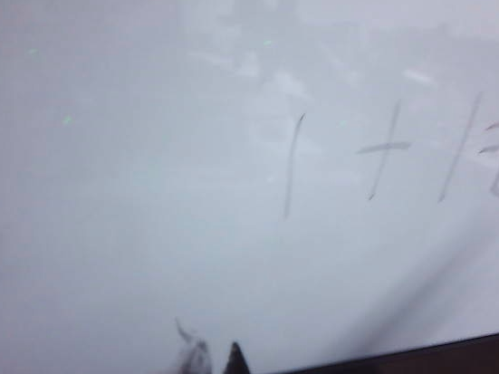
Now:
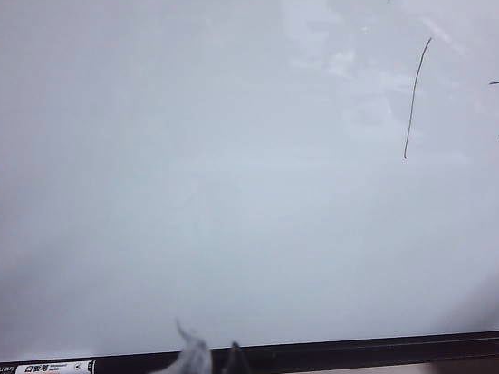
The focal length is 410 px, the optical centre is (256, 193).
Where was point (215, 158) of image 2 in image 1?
[94, 230]
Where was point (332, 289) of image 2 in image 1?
[224, 339]
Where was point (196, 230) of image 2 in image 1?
[76, 300]
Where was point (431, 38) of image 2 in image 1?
[305, 113]
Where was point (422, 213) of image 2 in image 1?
[304, 264]
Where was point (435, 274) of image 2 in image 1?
[318, 315]
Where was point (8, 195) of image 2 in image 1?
out of view
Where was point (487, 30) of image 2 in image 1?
[355, 104]
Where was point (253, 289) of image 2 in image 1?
[142, 349]
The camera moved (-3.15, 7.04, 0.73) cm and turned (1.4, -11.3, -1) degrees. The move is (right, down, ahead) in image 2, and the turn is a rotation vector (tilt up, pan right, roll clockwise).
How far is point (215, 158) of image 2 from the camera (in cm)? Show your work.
In image 1: (94, 230)
Lens distortion: small
Without the rotation = (94, 230) rotated by (-1.4, 11.3, 1) degrees = (181, 236)
Disparity in y = 236 - 158 = 78 px
Pixels from centre = 236 - 193 = 43 px
Depth = (focal length * move down - pixels from centre * move ahead) / disparity = (410 * 7.04 - 43 * 0.73) / 78 = (2886.4 - 31.39) / 78 = 2855.01 / 78 = 36.6 cm
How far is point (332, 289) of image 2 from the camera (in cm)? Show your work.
In image 1: (224, 339)
Lens distortion: small
Without the rotation = (224, 339) rotated by (-1.4, 11.3, 1) degrees = (303, 351)
Disparity in y = 351 - 289 = 62 px
Pixels from centre = 351 - 193 = 158 px
Depth = (focal length * move down - pixels from centre * move ahead) / disparity = (410 * 7.04 - 158 * 0.73) / 62 = (2886.4 - 115.34) / 62 = 2771.06 / 62 = 44.7 cm
